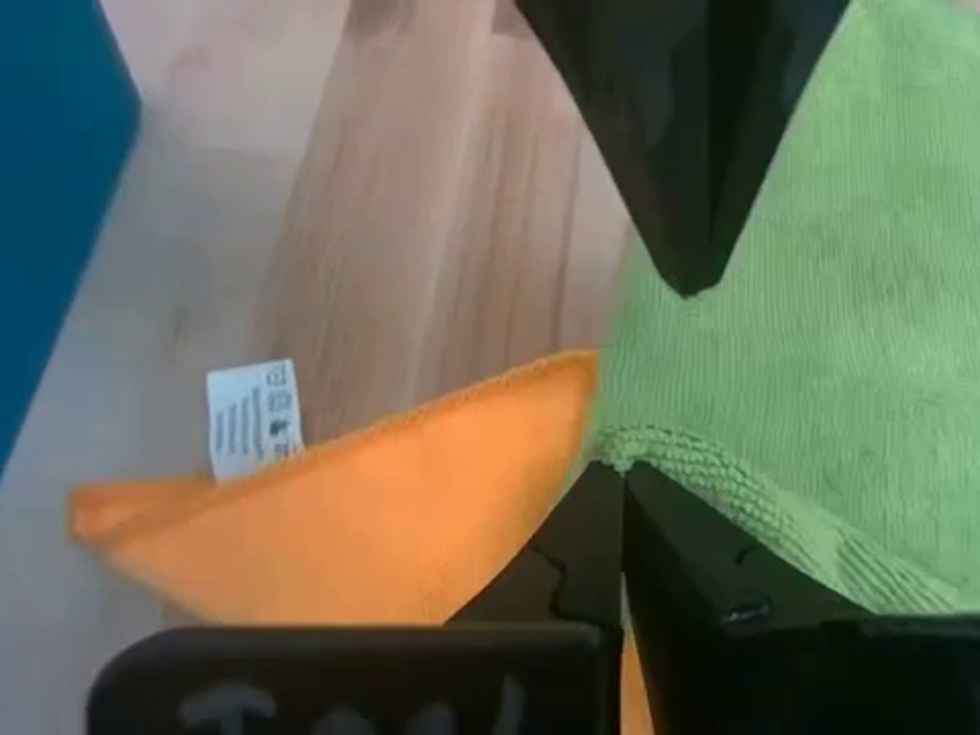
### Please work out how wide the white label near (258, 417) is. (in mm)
20 mm

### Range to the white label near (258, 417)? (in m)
0.156 m

